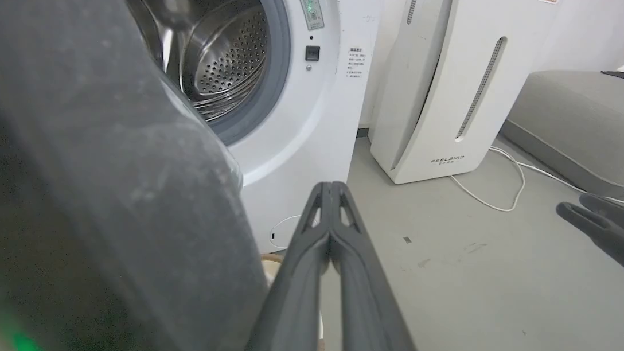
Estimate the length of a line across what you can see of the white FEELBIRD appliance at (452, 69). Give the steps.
True size ≈ 40.3 cm
Edge pixels: (391, 52), (520, 89)
Size in the image = √((520 - 391)² + (89 - 52)²) = 134 px
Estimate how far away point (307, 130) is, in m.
0.501
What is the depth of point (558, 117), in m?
0.999
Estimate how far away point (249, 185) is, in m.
0.517
